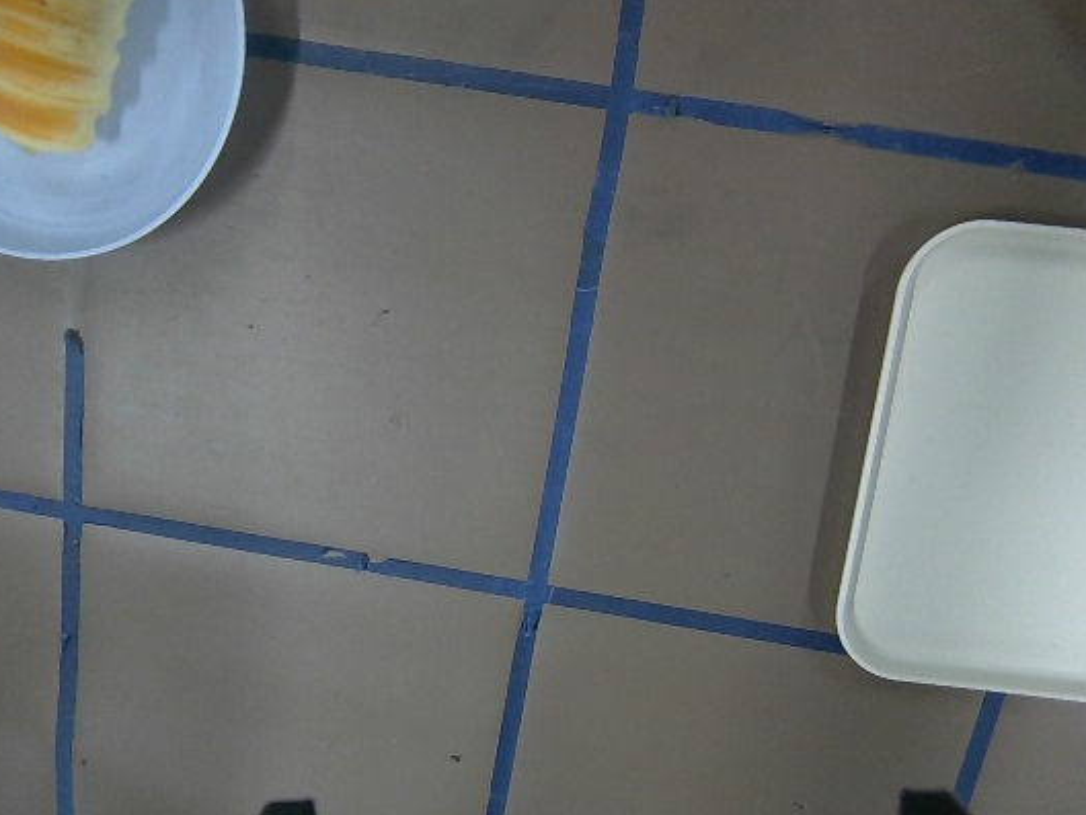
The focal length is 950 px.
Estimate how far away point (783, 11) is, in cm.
40.7
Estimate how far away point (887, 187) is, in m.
0.422
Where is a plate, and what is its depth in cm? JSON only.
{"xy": [1017, 545], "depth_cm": 45.8}
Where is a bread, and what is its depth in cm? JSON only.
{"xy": [37, 56], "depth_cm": 39.4}
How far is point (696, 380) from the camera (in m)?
0.452
